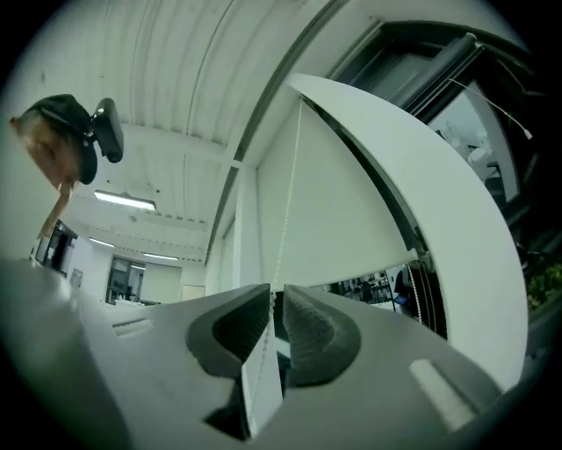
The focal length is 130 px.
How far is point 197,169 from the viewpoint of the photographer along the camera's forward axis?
138.0 centimetres

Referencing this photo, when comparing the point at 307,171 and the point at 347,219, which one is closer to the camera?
the point at 347,219

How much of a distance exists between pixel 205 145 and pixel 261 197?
0.834 meters

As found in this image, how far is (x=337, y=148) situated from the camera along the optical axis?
0.392m

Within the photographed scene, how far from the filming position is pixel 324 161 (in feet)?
1.438

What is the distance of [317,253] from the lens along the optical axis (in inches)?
15.41

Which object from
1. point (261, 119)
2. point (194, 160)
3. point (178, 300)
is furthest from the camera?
point (178, 300)

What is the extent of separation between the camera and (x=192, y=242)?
3.066 meters

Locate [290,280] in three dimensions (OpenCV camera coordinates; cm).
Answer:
(3.5, 23.2, 48.4)

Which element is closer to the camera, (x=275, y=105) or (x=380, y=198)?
(x=380, y=198)

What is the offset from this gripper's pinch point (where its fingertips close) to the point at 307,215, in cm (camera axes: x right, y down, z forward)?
(10.2, -7.2, 36.1)

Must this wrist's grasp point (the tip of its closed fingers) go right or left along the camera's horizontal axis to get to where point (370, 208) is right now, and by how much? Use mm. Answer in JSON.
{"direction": "right", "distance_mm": 214}

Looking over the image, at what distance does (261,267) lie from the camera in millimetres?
759

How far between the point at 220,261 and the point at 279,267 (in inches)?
76.22

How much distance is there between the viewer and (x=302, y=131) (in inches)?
24.14

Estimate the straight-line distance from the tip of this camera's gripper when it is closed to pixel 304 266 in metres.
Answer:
0.351

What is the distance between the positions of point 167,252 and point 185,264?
1293 millimetres

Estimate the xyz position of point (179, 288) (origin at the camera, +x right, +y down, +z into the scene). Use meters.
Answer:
(-3.855, 2.568, 3.939)

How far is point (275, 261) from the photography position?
617 mm

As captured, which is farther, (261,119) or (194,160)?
(194,160)

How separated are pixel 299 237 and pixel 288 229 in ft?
0.308

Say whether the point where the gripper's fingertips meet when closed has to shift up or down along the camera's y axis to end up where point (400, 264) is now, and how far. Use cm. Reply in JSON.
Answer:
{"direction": "down", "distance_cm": 3.1}

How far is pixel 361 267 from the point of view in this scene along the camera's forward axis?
0.859 feet

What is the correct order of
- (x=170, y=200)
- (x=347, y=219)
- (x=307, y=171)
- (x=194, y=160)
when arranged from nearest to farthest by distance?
(x=347, y=219), (x=307, y=171), (x=194, y=160), (x=170, y=200)

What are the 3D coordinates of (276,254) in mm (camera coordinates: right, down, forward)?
(-25, 161, 622)

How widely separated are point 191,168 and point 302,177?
1499 millimetres

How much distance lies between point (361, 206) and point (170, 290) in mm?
6172
